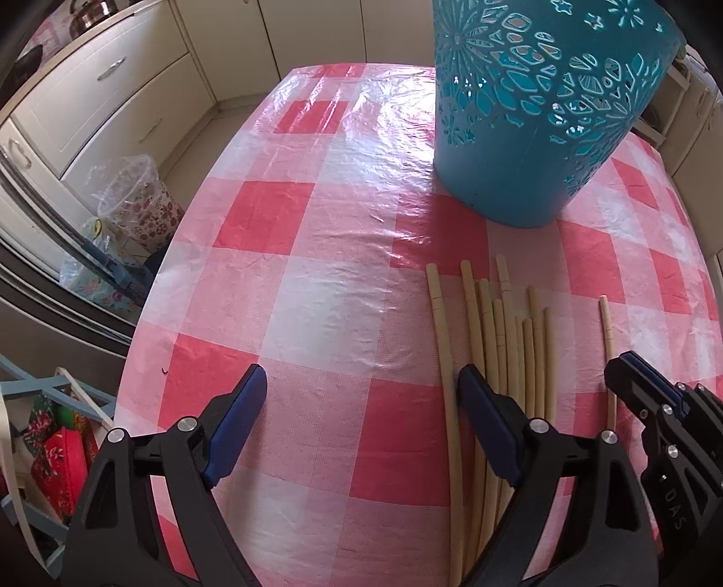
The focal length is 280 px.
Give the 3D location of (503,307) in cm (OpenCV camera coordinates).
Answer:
(7.5, 0.7, 13.0)

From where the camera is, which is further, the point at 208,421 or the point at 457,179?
the point at 457,179

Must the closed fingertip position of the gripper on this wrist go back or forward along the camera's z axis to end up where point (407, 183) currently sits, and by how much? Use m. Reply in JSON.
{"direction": "forward", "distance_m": 0.036}

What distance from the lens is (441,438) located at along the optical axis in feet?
0.354

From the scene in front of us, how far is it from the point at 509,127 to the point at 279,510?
200 mm

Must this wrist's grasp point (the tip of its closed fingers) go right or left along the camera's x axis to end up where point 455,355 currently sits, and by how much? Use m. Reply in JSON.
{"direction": "right", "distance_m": 0.045}

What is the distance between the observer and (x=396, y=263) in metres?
0.144

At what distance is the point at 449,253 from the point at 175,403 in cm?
17.2

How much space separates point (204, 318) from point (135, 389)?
6.7cm

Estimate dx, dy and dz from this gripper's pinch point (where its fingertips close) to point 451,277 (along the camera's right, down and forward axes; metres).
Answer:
(0.048, -0.043, 0.008)

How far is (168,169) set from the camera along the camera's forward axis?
87.3 cm

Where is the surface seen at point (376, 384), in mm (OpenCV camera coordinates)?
(8, 41, 120)

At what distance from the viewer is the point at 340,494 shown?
0.100m

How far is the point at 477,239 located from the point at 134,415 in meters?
0.229

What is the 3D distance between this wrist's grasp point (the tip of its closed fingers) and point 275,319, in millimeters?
48

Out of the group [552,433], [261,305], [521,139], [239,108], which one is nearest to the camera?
[552,433]

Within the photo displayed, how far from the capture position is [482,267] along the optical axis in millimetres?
140

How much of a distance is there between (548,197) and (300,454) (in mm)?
179

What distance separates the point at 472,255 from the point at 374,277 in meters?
0.056

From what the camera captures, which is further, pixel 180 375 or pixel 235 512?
pixel 180 375

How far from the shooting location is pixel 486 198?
14.0 centimetres

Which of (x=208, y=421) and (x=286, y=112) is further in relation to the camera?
(x=286, y=112)

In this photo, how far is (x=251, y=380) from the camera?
0.103 metres

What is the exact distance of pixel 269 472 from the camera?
105mm

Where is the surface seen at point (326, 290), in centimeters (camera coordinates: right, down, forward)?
(-1.7, -0.2, 14.1)

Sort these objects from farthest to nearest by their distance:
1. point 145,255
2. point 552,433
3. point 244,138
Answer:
point 145,255 > point 244,138 > point 552,433

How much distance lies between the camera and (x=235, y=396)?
0.089 metres
